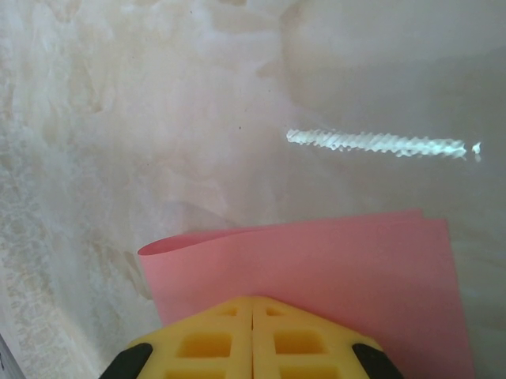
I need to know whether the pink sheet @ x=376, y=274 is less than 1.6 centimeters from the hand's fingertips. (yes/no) No.
